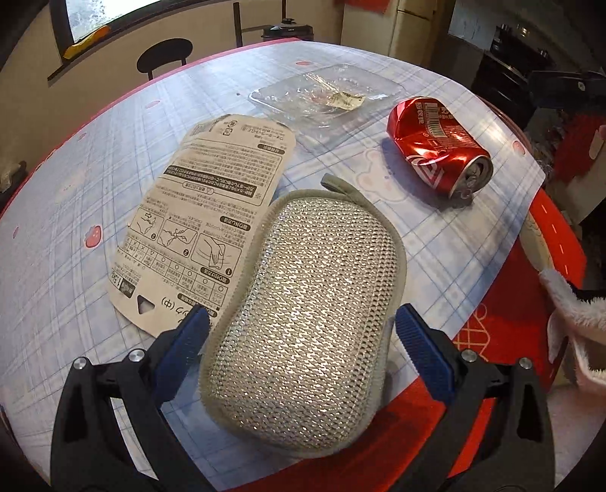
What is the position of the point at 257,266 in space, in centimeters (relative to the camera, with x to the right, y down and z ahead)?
(-2.3, 1.2, 11.9)

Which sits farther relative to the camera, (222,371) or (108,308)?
(108,308)

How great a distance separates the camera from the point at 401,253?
0.415 ft

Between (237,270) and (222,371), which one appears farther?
(237,270)

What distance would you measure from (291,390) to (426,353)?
58 millimetres

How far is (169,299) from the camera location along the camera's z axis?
0.417 ft

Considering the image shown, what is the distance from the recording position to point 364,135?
211 millimetres

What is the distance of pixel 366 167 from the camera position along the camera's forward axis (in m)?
0.188

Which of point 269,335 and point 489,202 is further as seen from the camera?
point 489,202

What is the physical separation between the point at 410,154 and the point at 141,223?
21.5 cm

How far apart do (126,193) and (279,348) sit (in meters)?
0.202

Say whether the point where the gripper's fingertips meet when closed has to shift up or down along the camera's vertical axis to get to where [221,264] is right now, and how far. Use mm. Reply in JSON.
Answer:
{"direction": "up", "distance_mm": 22}

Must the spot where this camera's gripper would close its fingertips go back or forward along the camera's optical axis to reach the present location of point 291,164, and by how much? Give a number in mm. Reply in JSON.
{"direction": "forward", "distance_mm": 55}

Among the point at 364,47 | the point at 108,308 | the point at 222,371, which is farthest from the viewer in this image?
the point at 364,47

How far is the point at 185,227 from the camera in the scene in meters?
0.139

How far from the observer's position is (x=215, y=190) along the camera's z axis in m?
0.142

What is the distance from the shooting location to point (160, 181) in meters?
0.149

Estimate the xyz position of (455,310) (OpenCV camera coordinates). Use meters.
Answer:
(0.104, 0.047, 0.130)

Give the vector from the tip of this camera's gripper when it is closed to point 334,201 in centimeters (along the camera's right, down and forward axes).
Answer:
(1.9, -6.0, 1.0)

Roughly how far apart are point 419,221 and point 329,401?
0.457ft

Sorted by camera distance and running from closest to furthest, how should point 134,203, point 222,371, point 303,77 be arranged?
point 222,371 → point 134,203 → point 303,77

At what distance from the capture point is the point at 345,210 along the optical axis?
13.7cm

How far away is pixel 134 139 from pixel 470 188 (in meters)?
0.373

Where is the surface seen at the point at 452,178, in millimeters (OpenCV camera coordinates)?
(112, -48, 144)

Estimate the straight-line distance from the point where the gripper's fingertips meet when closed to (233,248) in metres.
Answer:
0.051

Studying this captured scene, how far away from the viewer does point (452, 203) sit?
174mm

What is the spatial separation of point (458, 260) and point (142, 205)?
0.802ft
